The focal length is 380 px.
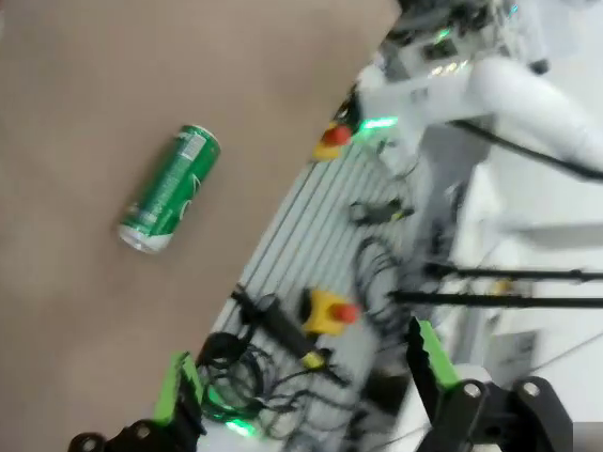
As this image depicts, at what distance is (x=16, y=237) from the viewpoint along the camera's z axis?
0.290 meters

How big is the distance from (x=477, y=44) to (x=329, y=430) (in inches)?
96.44

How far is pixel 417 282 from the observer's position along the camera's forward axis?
0.987m

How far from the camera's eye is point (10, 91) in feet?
0.923

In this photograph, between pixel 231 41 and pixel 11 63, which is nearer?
pixel 11 63

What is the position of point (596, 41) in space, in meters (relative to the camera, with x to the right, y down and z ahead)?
(2.517, -1.673, 2.367)

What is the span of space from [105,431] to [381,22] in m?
0.855

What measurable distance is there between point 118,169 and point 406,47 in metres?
2.574

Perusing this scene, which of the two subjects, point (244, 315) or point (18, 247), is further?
point (244, 315)

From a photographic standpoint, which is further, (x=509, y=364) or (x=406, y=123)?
(x=509, y=364)

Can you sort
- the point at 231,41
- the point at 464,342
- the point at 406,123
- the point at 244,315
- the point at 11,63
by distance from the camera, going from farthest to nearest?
1. the point at 464,342
2. the point at 406,123
3. the point at 244,315
4. the point at 231,41
5. the point at 11,63

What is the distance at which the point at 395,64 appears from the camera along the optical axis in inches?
100.68

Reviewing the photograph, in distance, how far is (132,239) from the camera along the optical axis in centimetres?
36.2

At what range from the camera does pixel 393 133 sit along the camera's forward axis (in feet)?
2.791

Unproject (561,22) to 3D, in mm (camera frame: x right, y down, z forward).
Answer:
(1627, -1335, 1816)

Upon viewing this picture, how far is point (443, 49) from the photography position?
2.323m

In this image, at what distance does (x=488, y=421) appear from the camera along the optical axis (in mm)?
91

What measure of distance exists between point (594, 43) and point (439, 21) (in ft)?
5.498

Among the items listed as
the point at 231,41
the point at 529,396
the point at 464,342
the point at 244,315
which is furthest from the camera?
the point at 464,342

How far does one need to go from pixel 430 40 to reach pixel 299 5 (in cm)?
215.2

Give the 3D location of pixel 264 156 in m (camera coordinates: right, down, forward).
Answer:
(-0.049, -0.092, 0.503)

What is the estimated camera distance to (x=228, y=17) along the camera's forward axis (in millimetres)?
469

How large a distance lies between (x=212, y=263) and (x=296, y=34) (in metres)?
0.377
